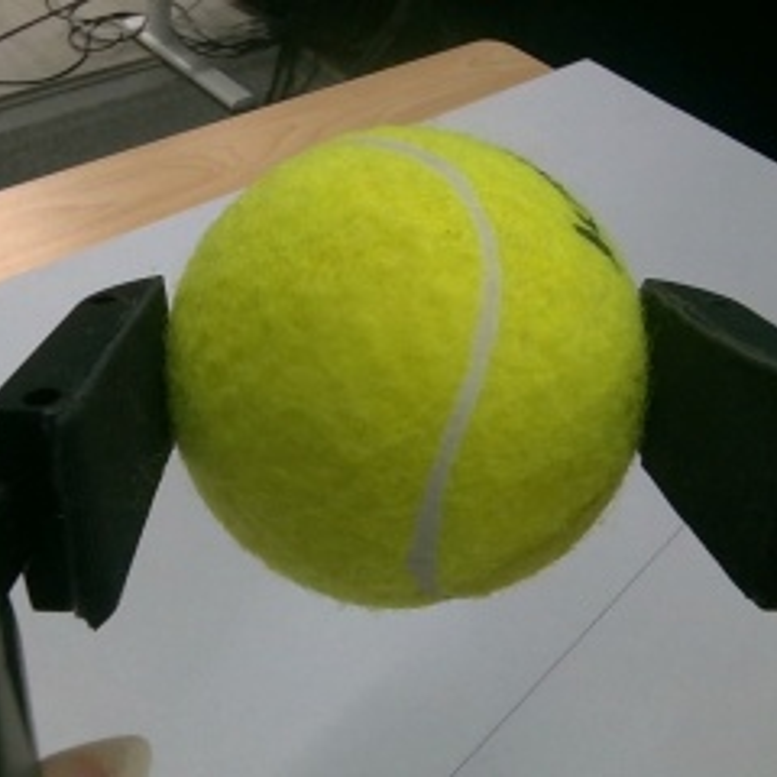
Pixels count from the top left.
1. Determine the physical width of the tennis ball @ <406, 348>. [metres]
0.055 metres
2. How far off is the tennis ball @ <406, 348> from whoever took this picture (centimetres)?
6.6 centimetres
